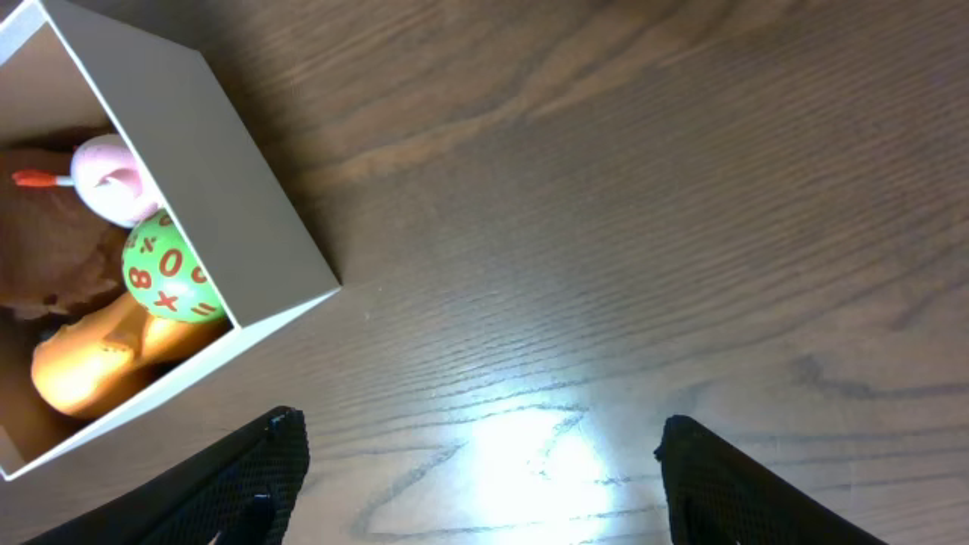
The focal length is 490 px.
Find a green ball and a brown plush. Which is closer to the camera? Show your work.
Green ball: at (170, 286), depth ~ 24.0 cm
Brown plush: at (62, 244), depth ~ 29.3 cm
Compare the depths: 24.0 < 29.3
Closer to the camera: green ball
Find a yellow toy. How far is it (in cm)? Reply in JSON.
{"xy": [118, 341], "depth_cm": 28.7}
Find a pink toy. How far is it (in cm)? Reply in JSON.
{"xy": [115, 188], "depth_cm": 28.6}
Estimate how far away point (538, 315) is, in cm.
30.3
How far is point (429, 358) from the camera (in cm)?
32.2
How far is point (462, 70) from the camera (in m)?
0.291
